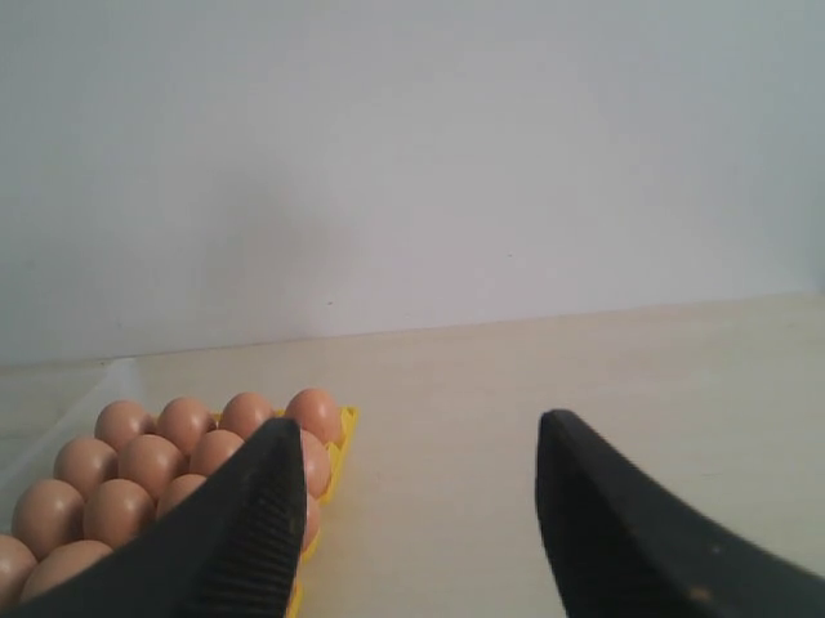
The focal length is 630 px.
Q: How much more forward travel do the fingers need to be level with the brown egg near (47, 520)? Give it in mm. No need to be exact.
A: Around 206 millimeters.
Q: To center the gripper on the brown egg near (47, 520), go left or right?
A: Left.
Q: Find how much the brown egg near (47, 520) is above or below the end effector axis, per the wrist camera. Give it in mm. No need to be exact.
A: Down by 186 millimeters.
